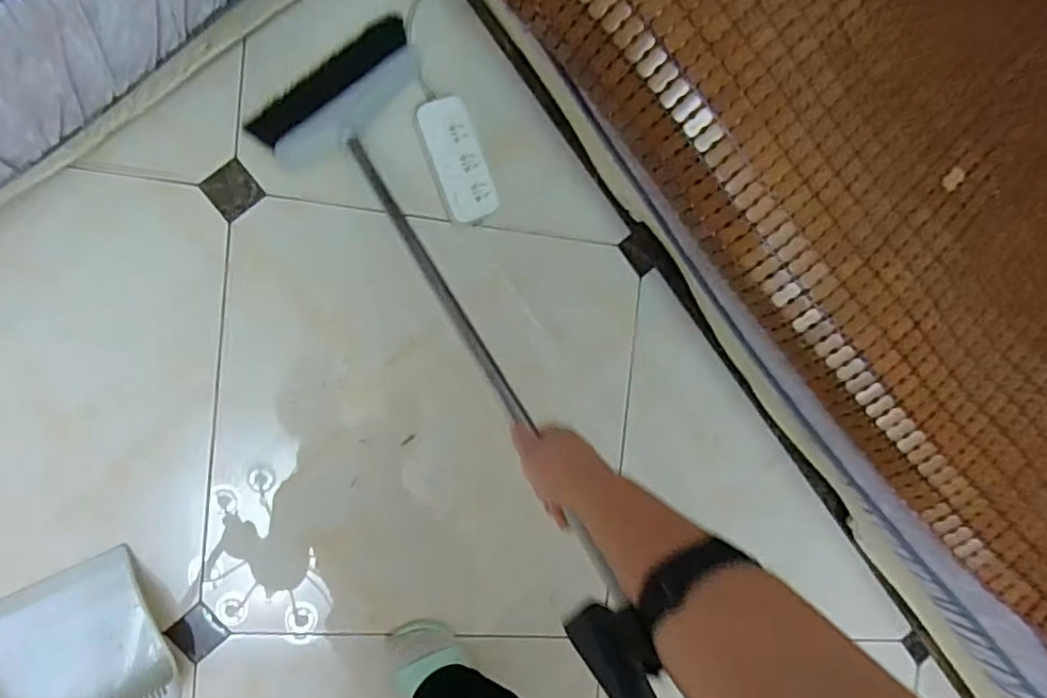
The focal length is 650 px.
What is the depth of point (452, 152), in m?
0.889
